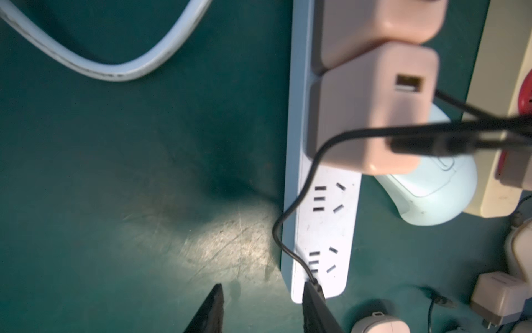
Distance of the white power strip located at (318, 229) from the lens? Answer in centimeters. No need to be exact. 12 centimetres.
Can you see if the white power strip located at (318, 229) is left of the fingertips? No.
